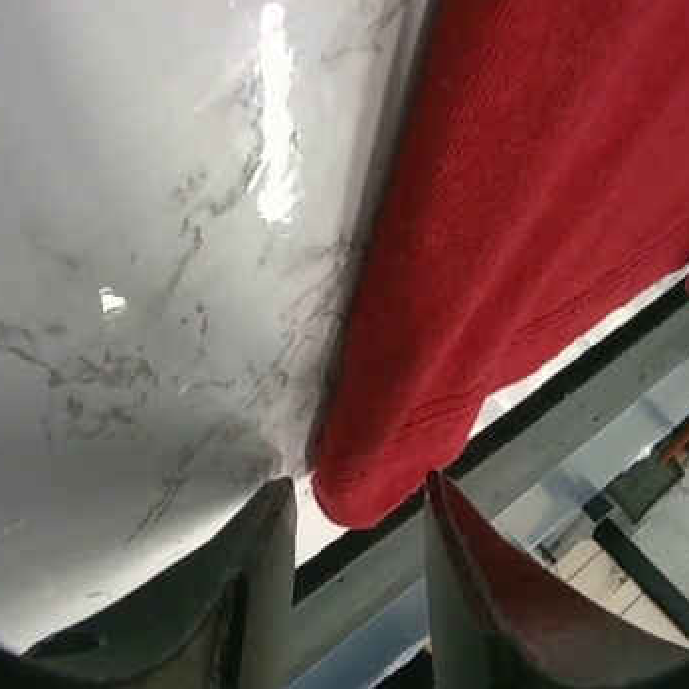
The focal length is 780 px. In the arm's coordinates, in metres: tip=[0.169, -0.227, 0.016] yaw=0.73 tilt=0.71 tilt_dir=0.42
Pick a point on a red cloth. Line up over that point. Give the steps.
Red cloth: at (614, 60)
Spot straight below the gripper: (346, 481)
Gap right in the picture ≈ 0.043 m
Gap up in the picture ≈ 0.075 m
Picture right, in the arm's axes = (cos(yaw), sin(yaw)) = (cos(0.73), sin(0.73)) = (0.745, 0.667)
Picture up, in the arm's axes = (-sin(yaw), cos(yaw)) = (-0.667, 0.745)
Move = gap right · picture right + gap up · picture up = 0.043 · (0.745, 0.667) + 0.075 · (-0.667, 0.745) = (-0.018, 0.085) m
Goal = tip + move = (0.169, -0.227) + (-0.018, 0.085) = (0.151, -0.142) m
Length of the move = √((-0.018)² + 0.085²) = 0.087 m
Lined up to begin with (within 0.02 m)? 0.087 ≥ 0.02, so no
